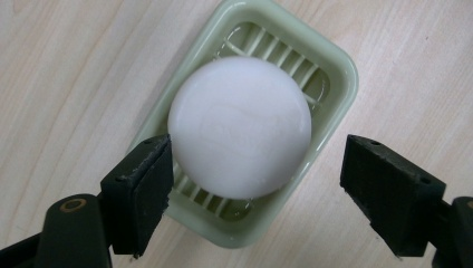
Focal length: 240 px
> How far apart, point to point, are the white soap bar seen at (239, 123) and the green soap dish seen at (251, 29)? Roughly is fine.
0.07 m
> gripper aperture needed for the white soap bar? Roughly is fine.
0.06 m
